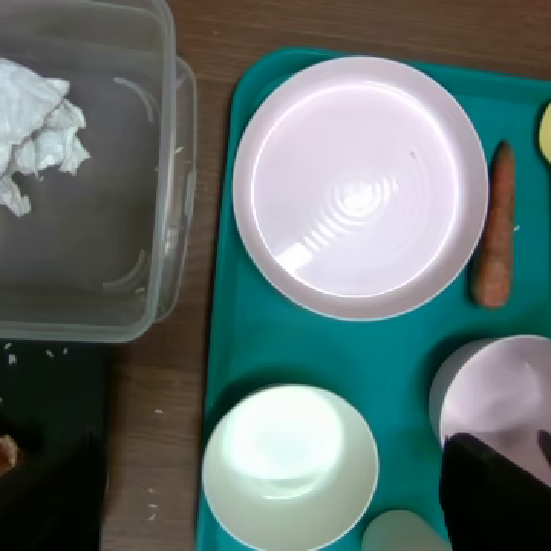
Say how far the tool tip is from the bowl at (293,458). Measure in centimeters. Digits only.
30.0

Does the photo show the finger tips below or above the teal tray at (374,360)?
below

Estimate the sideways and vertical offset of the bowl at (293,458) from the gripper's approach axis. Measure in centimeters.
1.4 right, then 21.7 down

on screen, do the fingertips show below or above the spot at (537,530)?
above

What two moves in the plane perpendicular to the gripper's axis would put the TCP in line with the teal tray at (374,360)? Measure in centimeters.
7.7 right, then 15.5 down

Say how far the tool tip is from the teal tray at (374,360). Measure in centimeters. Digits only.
30.1

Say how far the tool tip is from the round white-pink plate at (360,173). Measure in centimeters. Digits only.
29.9

